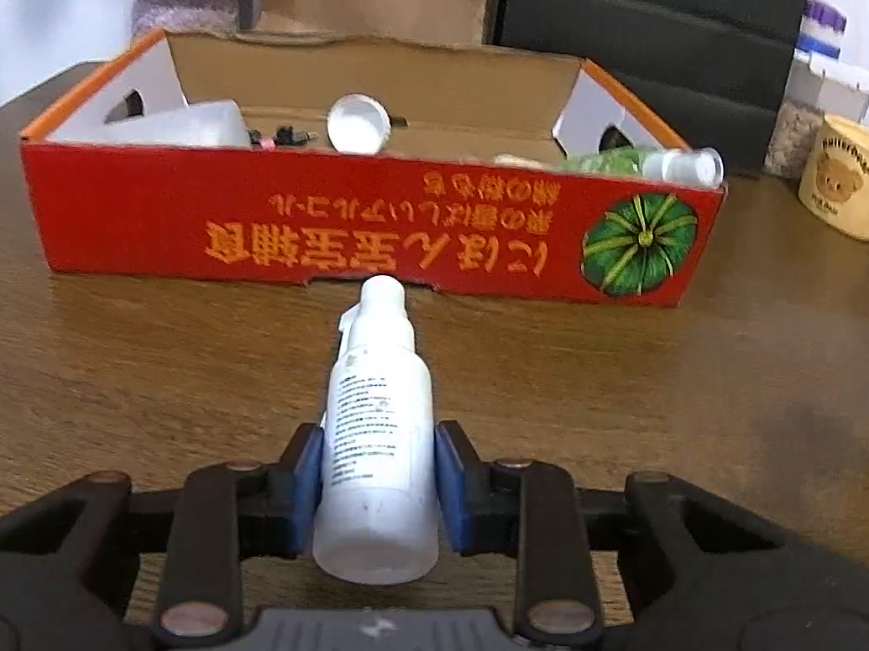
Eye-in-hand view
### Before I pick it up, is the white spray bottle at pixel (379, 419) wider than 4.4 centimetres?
no

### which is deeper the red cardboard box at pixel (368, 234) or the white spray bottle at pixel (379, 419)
My answer is the red cardboard box.

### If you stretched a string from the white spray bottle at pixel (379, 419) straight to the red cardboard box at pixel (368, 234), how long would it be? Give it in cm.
Roughly 14.2 centimetres.

